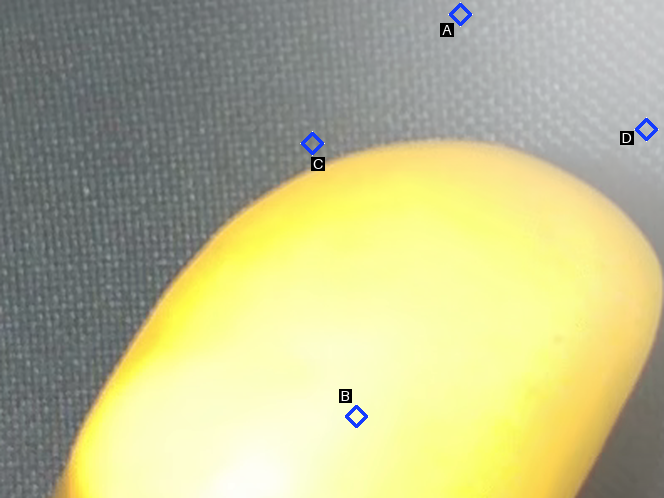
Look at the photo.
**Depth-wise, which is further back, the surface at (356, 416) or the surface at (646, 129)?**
That's the surface at (646, 129).

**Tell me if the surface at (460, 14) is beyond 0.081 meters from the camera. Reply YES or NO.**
YES

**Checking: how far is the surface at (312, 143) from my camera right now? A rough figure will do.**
That's 0.16 meters.

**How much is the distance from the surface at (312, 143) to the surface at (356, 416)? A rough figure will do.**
Best guess: 0.06 meters.

